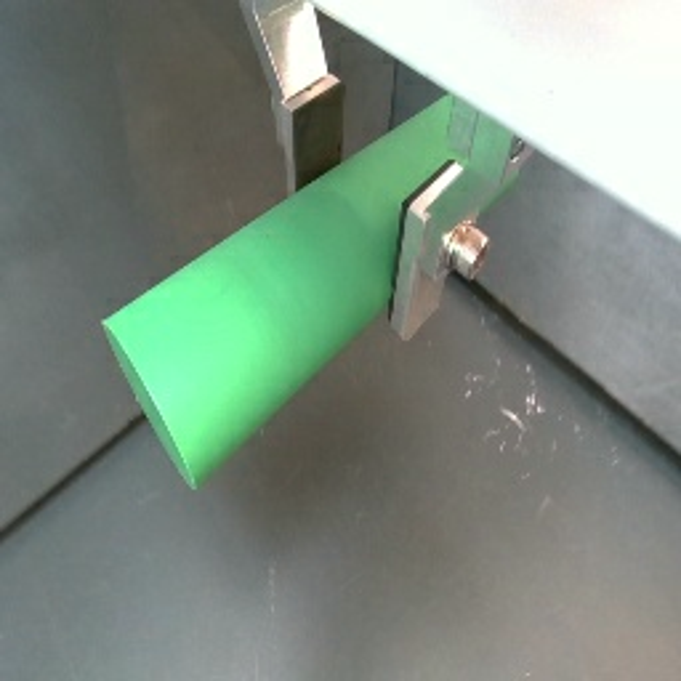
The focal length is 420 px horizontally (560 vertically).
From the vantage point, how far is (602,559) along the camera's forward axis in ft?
0.63

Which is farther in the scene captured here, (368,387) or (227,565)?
(368,387)

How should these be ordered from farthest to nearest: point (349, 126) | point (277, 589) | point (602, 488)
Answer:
point (349, 126)
point (602, 488)
point (277, 589)

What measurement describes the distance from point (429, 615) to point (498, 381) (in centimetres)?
10.7

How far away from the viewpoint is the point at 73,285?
193 mm

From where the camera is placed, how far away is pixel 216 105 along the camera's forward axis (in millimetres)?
225

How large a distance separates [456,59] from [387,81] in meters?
0.24

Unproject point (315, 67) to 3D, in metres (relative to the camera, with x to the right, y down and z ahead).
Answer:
(-0.006, -0.074, 0.148)

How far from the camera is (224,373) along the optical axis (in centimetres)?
11.1

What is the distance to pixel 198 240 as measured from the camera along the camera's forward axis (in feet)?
0.73

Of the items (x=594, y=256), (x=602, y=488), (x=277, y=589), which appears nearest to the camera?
(x=277, y=589)

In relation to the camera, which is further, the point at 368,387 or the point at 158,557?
the point at 368,387

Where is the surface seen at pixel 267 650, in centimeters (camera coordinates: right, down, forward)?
(-2.7, 9.5, 17.1)

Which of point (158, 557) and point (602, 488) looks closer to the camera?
point (158, 557)

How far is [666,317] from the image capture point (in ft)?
0.70

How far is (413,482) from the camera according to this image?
20.8 centimetres

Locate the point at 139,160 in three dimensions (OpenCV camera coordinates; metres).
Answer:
(-0.096, -0.068, 0.206)

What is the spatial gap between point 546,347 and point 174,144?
0.23m

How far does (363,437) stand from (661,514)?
14.9cm

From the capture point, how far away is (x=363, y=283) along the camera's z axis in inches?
5.42

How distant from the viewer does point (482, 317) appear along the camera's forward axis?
25.9cm

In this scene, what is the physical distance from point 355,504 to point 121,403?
0.12 metres
